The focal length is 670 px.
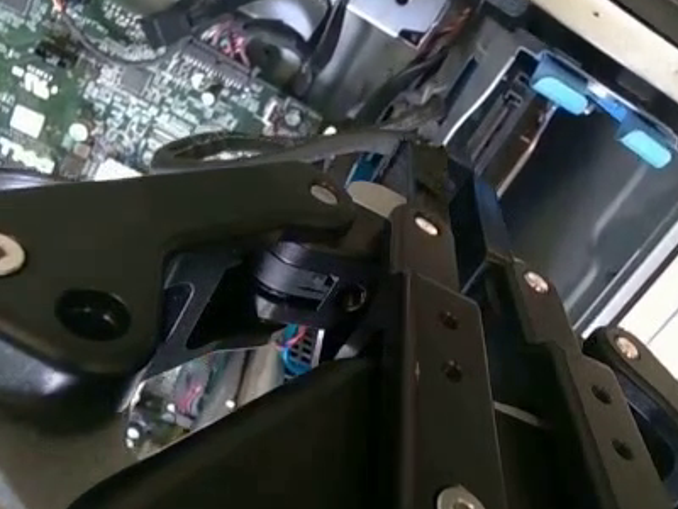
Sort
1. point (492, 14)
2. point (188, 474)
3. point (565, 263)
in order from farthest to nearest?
point (565, 263), point (492, 14), point (188, 474)

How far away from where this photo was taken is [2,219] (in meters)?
0.076

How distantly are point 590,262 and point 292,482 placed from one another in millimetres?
185

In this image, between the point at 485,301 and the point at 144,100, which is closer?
the point at 485,301

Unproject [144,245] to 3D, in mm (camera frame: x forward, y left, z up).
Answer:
(83, 23, 1)

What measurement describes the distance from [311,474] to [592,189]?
0.679 feet

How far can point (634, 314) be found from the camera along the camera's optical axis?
400 mm

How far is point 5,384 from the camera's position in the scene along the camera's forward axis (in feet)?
0.222

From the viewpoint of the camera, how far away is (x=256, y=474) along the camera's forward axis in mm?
69

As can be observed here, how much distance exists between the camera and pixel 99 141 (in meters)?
0.338

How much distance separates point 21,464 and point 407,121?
7.08 inches

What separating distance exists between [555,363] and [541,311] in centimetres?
2.1

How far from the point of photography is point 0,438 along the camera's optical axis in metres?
0.067

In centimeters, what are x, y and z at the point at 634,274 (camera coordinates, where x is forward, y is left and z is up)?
(19.8, -9.1, -0.6)

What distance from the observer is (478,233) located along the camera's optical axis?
0.133 meters

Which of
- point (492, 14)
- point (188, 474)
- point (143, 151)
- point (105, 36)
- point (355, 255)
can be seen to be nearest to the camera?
point (188, 474)

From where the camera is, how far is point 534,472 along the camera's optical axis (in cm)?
8.3

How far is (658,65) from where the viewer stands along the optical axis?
16.3 centimetres

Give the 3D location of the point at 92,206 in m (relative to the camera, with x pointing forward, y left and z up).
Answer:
(0.084, 0.029, 0.006)

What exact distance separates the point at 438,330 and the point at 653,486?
0.032 metres

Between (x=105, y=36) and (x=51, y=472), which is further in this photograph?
(x=105, y=36)

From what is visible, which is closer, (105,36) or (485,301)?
(485,301)
